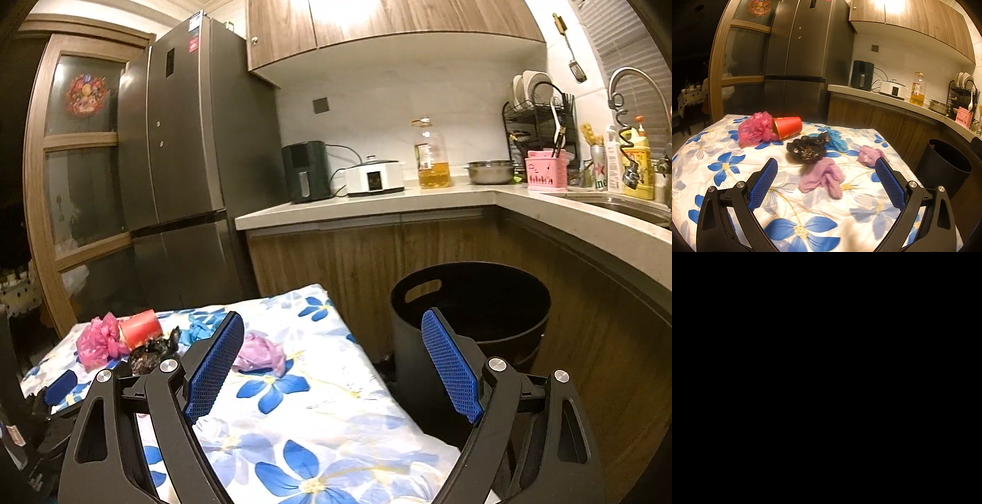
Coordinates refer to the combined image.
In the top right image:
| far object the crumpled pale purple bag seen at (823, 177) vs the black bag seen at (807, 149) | The black bag |
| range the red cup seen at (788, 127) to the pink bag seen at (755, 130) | 3.8 inches |
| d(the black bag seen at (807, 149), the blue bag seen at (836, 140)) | 4.5 inches |
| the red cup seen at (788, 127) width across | 2.5 inches |
